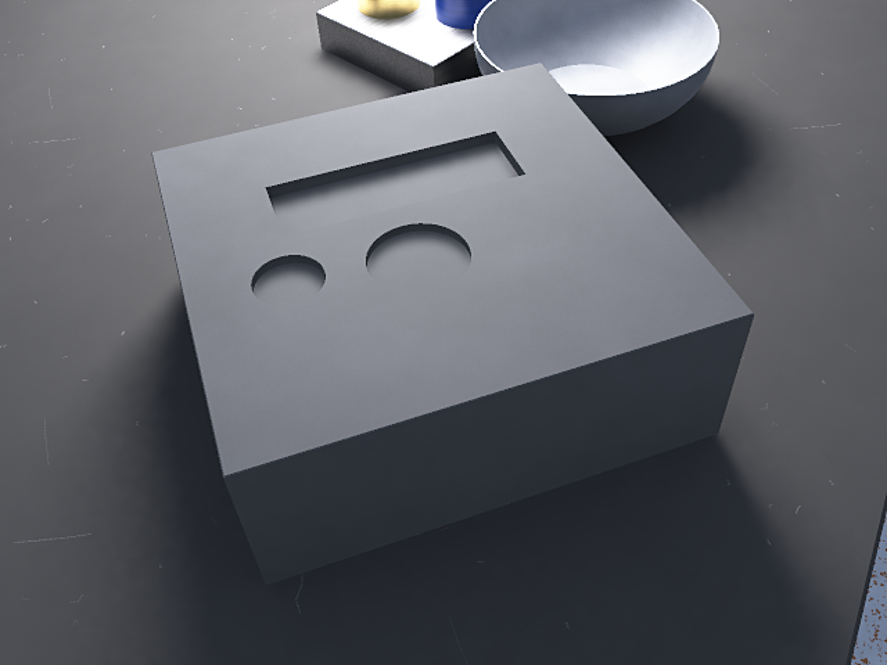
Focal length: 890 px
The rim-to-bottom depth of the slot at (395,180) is 7 mm.
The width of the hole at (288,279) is 31 mm.
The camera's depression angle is 47 degrees.
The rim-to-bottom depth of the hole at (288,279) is 5 mm.
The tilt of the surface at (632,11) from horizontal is 66 degrees.
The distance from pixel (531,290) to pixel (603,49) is 316 mm.
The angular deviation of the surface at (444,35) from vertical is 90 degrees.
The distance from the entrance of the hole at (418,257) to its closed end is 4 mm.
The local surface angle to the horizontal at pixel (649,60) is 39 degrees.
